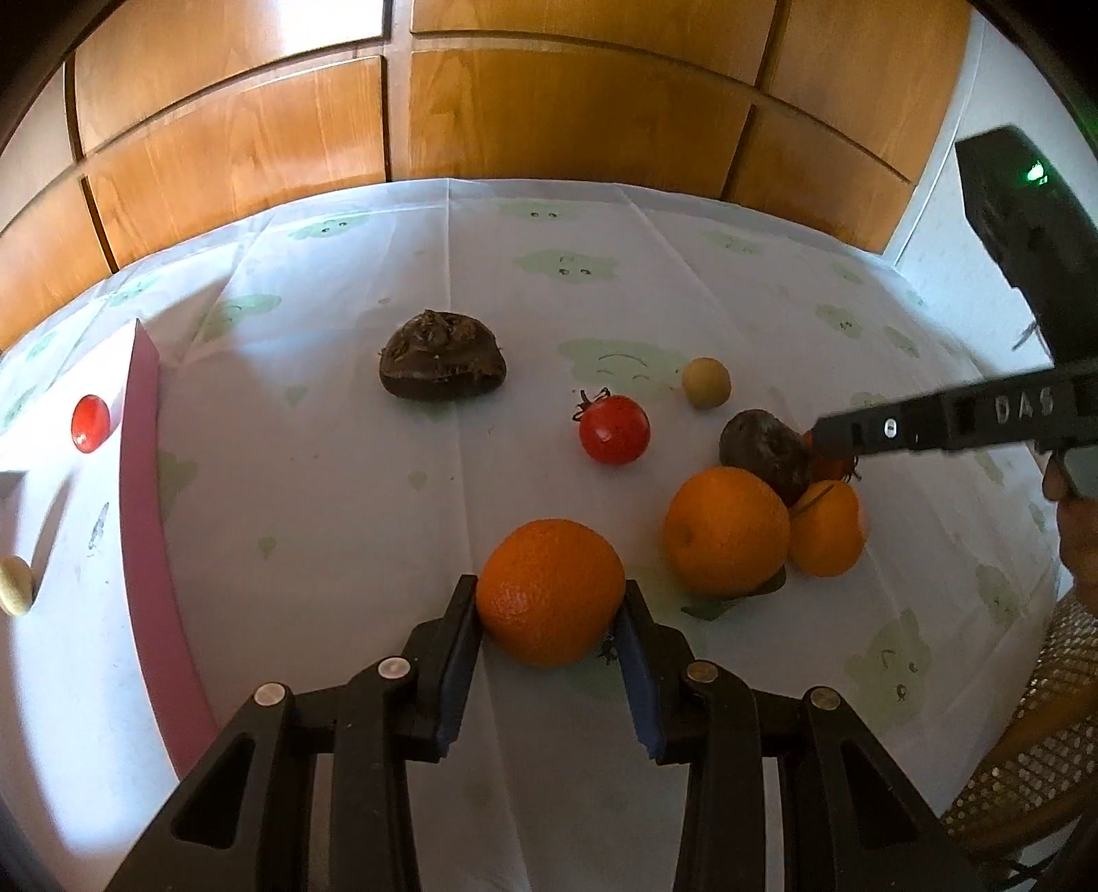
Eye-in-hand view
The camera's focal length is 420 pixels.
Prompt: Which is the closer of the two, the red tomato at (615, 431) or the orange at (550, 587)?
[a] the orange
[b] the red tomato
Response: [a]

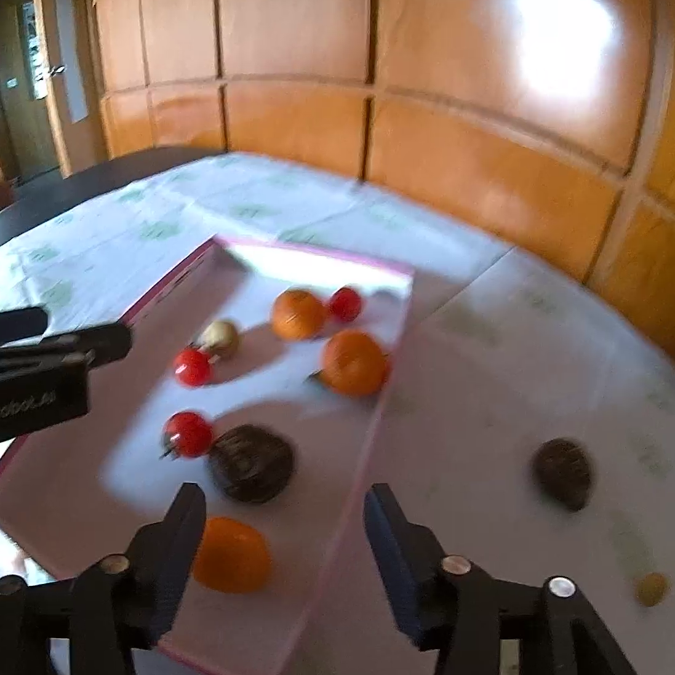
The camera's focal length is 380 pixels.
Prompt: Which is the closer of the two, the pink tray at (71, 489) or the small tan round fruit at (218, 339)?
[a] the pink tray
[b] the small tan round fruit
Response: [a]

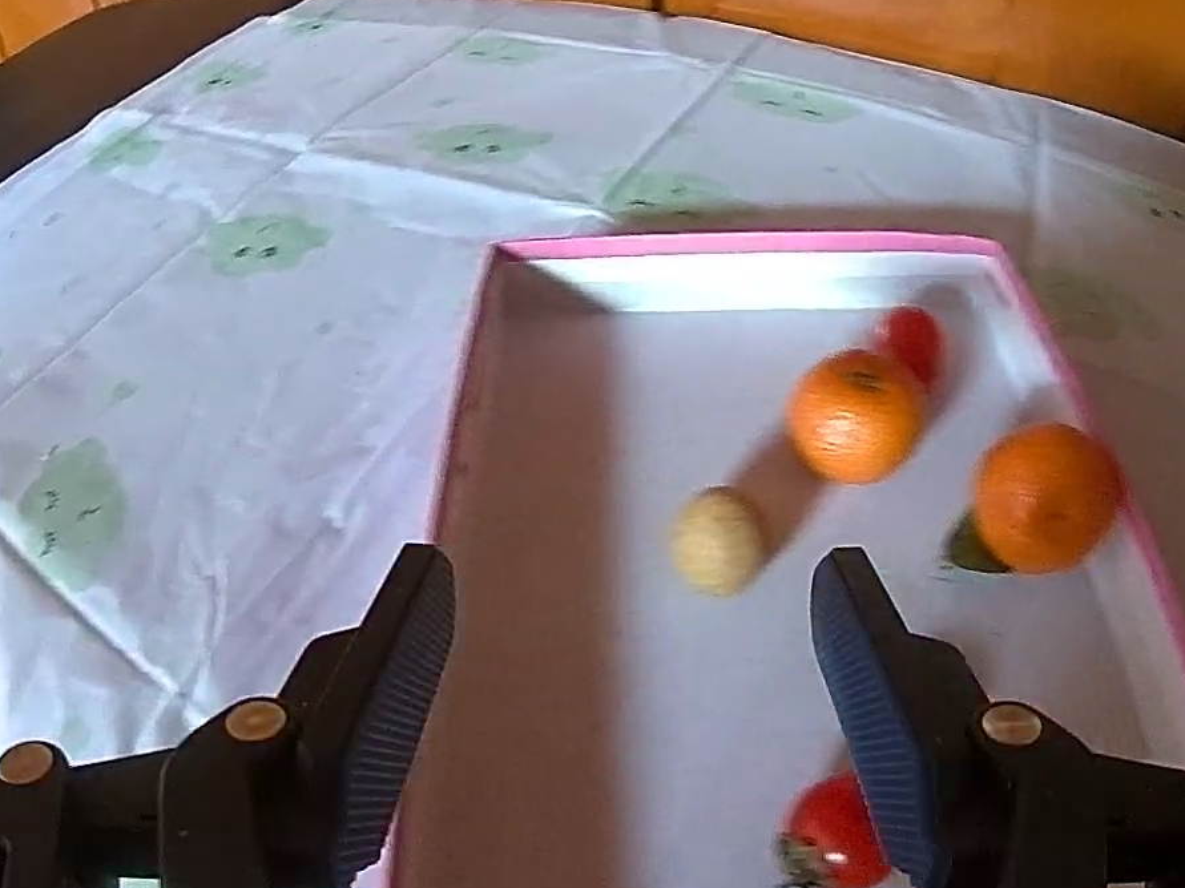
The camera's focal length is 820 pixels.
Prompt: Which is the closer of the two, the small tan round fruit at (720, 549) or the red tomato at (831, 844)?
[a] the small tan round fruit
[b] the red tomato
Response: [b]

